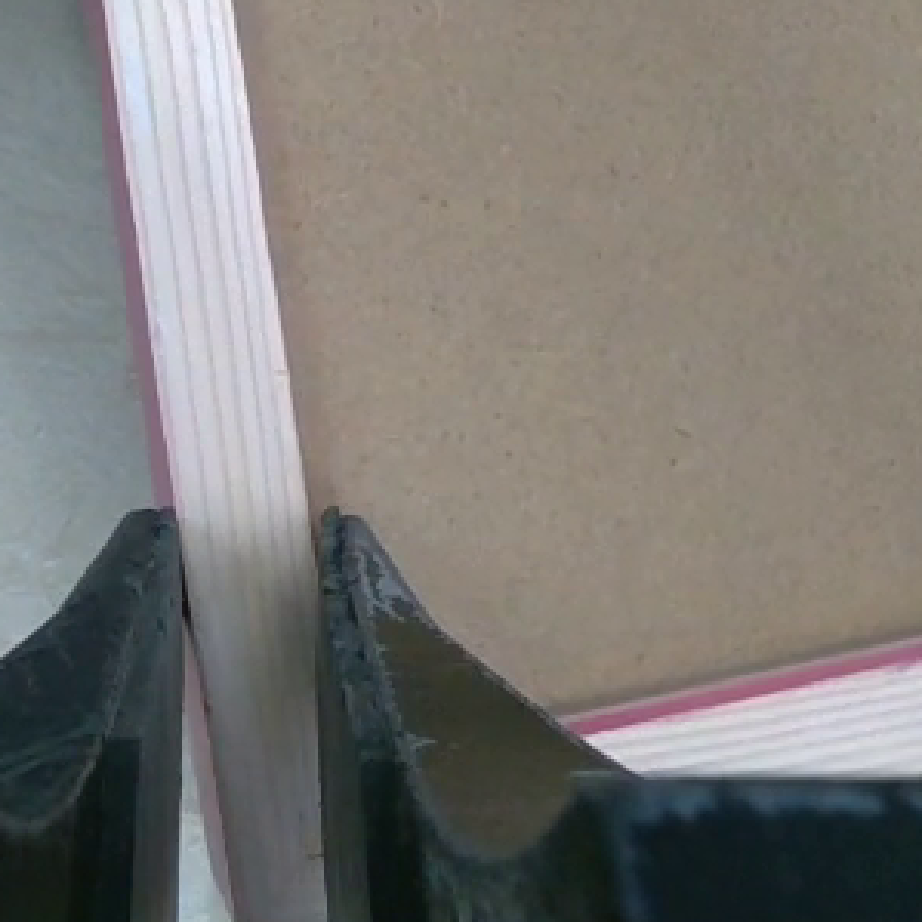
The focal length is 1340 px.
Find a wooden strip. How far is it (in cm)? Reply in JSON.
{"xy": [192, 174], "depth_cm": 15.8}
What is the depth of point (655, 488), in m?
0.199
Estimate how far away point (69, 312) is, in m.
0.215
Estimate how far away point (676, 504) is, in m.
0.199
